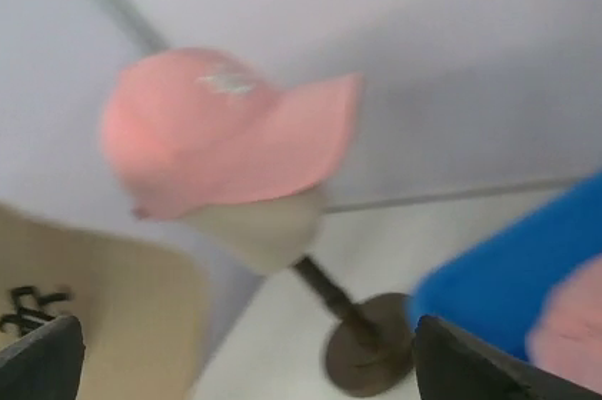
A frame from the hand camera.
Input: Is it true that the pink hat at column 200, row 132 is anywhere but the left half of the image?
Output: no
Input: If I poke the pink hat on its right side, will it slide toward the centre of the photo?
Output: no
